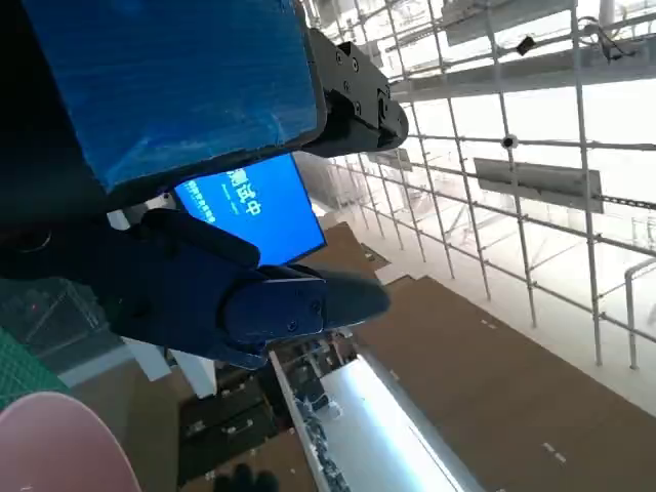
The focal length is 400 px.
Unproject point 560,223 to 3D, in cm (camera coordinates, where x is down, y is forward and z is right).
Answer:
(-17.9, 290.9, 170.1)

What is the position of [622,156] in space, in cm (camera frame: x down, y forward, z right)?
(-54.3, 233.9, 174.0)

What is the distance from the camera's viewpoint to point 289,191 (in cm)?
113.2

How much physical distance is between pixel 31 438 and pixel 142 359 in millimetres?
676

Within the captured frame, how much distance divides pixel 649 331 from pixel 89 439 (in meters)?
3.130

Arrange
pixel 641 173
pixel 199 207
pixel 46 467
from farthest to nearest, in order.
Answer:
pixel 641 173
pixel 199 207
pixel 46 467

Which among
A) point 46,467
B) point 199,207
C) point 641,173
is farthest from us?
point 641,173

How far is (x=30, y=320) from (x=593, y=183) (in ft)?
9.856

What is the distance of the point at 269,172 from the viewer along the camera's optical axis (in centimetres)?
109.1

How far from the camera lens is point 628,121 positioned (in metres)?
2.231

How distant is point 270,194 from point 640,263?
2.482 metres

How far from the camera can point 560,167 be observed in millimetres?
2734

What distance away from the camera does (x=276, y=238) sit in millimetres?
1139

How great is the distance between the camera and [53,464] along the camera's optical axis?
0.284m

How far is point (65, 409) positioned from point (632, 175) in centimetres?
288.9

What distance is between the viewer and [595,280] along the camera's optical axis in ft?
8.993

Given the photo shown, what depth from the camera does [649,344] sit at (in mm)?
2493

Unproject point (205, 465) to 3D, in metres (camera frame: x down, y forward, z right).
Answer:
(1.299, 2.382, -0.725)

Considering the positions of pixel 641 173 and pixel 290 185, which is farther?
pixel 641 173

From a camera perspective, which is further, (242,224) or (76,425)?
(242,224)

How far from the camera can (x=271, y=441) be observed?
8.075ft

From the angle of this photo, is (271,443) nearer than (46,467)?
No

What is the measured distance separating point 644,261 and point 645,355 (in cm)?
58.8
